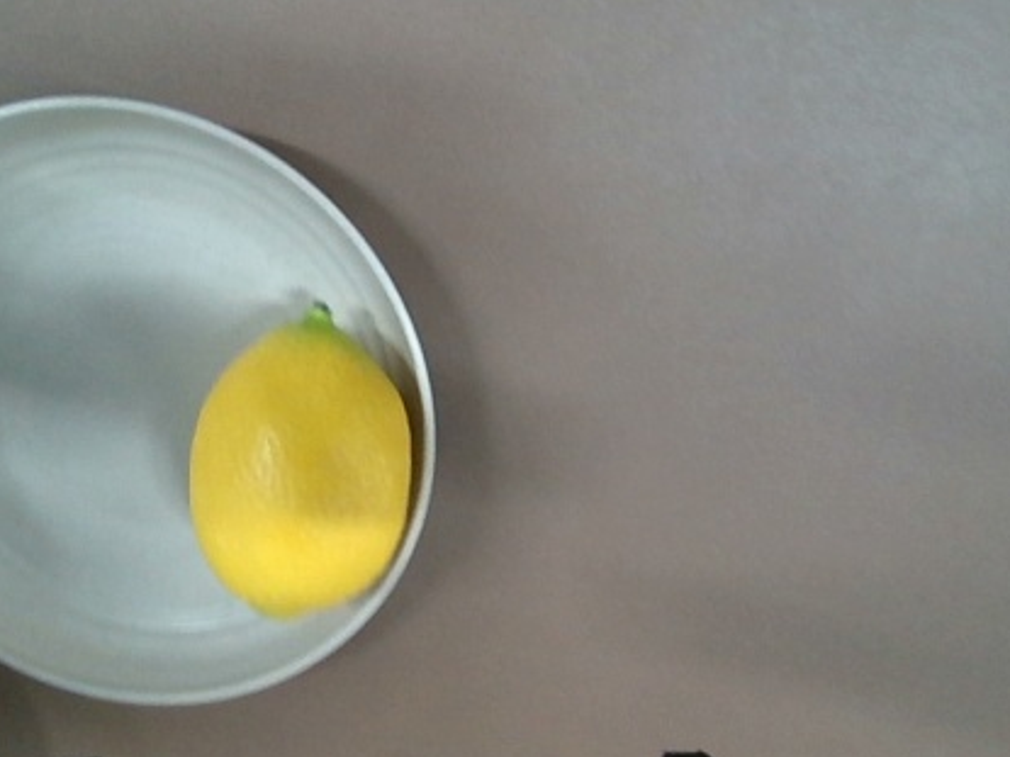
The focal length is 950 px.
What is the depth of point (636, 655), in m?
0.34
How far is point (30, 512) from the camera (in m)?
0.32
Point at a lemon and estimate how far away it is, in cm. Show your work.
Position in the image: (300, 456)
Endpoints: (224, 372), (379, 578)
Span in pixels = √((379 - 224)² + (578 - 372)²) = 258 px
True span ≈ 7.4 cm
Distance from the camera = focal length × true span / span in pixels = 950 × 7.4 / 258 = 27.2 cm
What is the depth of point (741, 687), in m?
0.34
